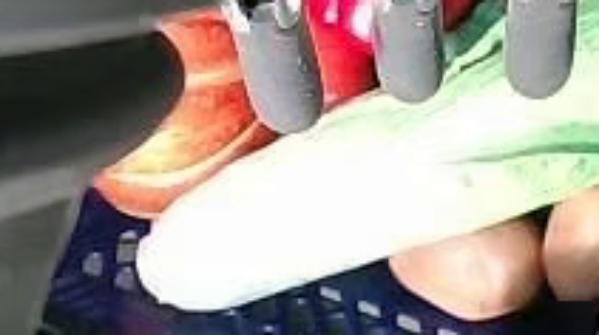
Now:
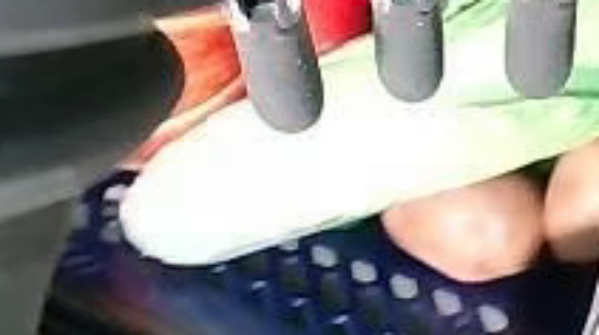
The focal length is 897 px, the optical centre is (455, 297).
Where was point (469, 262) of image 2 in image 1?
[472, 301]
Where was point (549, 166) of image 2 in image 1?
[547, 211]
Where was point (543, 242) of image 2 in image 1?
[543, 282]
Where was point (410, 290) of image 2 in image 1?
[414, 330]
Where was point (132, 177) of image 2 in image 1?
[147, 225]
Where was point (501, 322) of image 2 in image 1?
out of view
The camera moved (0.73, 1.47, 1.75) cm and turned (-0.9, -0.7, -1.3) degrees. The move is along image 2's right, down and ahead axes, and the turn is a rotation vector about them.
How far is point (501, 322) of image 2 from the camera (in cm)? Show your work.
In image 1: out of view, so can't triangulate
Depth by eye ≈ 51.3 cm
